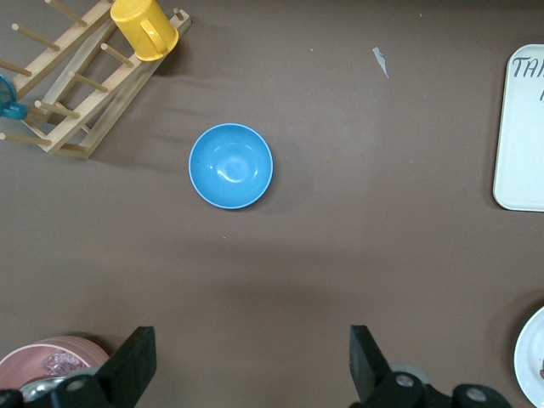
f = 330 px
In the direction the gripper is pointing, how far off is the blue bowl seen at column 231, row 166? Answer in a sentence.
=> Along the gripper's pointing direction, the blue bowl seen at column 231, row 166 lies ahead of the fingertips by 0.402 meters.
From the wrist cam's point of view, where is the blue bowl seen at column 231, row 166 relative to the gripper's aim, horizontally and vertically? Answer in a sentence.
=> Centering the claw on the blue bowl seen at column 231, row 166 means moving it 0.063 meters left and 0.098 meters up.
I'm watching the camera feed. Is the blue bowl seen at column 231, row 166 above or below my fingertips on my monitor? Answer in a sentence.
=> In the photo, the blue bowl seen at column 231, row 166 is above the fingertips.
